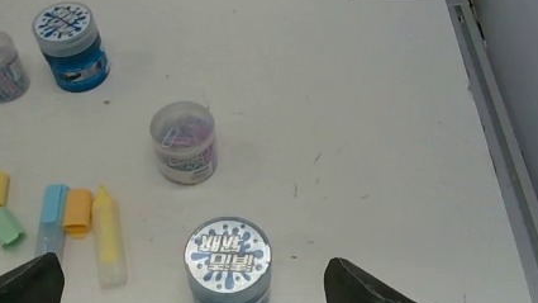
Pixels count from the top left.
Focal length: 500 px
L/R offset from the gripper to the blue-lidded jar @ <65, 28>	left: 15 cm
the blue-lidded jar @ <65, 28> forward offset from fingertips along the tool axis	38 cm
